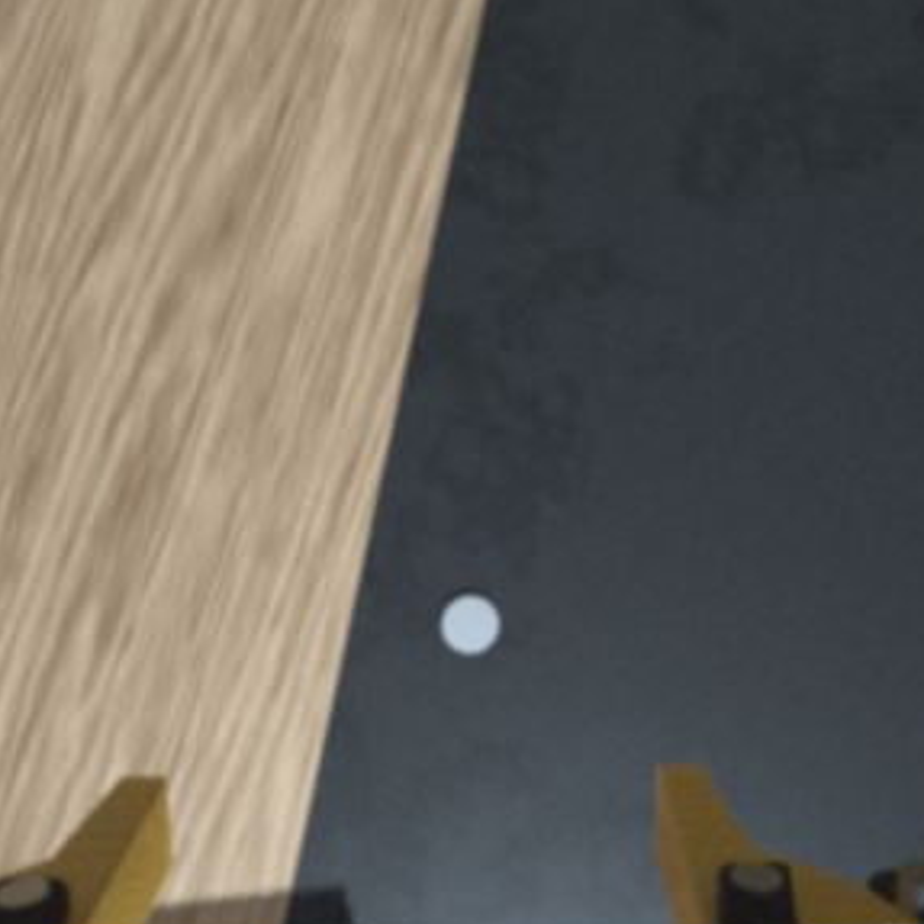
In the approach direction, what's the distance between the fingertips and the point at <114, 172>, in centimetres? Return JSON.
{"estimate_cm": 26.6}
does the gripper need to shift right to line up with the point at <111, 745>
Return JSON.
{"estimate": false}
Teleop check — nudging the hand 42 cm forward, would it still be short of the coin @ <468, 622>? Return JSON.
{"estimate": false}
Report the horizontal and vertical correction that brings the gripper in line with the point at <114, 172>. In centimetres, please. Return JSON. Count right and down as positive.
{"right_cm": -11.3, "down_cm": -7.6}
